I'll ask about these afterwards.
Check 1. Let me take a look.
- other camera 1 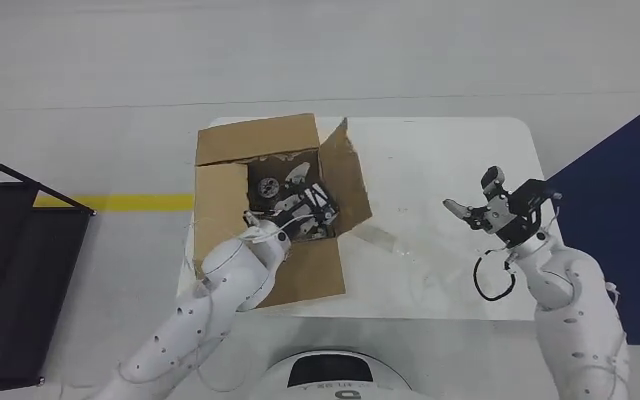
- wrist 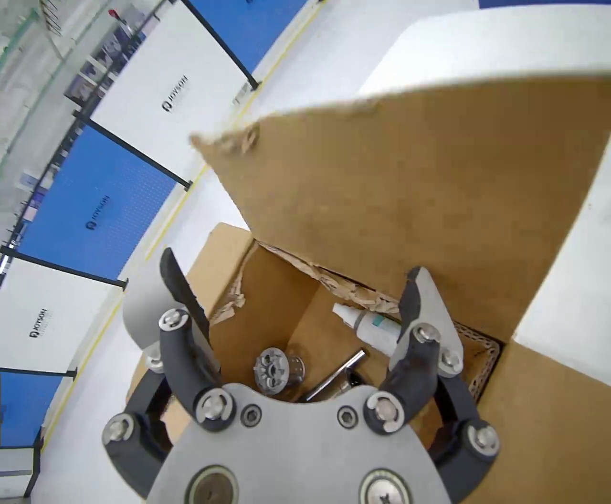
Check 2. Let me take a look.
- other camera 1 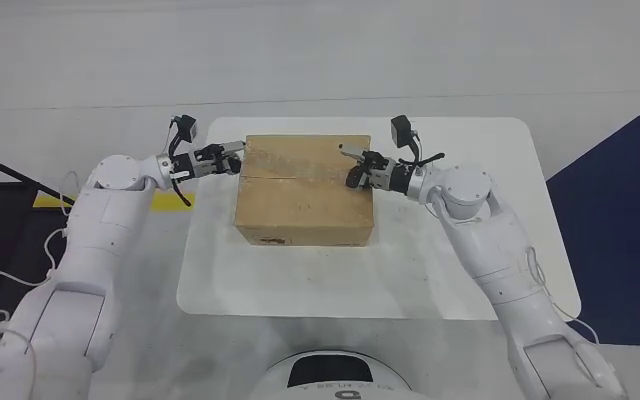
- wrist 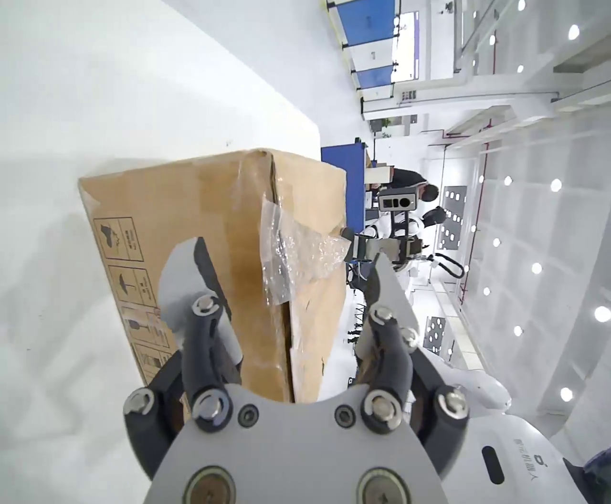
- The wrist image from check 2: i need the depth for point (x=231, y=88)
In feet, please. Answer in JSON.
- {"result_ft": 1}
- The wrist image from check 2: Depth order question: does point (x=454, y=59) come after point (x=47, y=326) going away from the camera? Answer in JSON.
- {"result": true}
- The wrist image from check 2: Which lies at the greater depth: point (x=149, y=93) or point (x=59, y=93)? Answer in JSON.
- {"result": "point (x=149, y=93)"}
